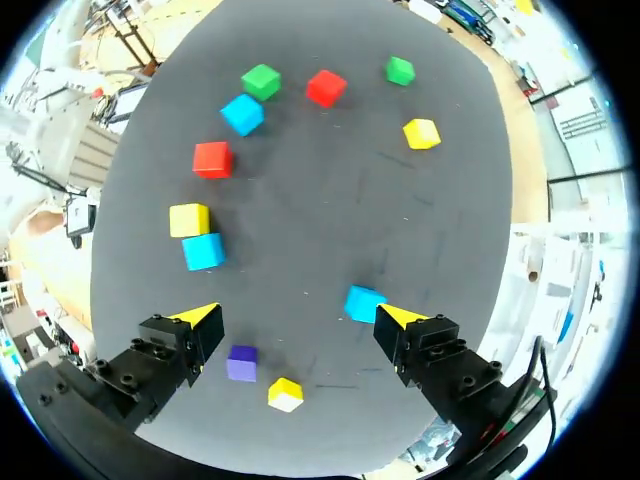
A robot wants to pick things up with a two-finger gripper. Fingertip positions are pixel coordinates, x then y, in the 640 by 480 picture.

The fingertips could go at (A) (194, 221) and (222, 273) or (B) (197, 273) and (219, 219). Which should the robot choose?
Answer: B

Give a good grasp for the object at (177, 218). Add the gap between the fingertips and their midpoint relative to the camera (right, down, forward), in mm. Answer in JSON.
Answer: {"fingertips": [[174, 242], [228, 229]], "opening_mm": 65, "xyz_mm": [-110, 3, 198]}

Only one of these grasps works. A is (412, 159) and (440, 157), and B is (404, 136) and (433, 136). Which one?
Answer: B

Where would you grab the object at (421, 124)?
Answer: [[411, 114], [416, 158]]

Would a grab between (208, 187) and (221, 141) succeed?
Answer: Yes

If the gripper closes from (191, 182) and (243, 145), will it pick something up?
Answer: Yes

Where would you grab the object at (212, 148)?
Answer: [[190, 161], [244, 165]]

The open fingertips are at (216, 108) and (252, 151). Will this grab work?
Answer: Yes

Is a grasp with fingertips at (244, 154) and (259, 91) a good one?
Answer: No

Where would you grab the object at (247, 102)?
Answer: [[225, 135], [263, 105]]

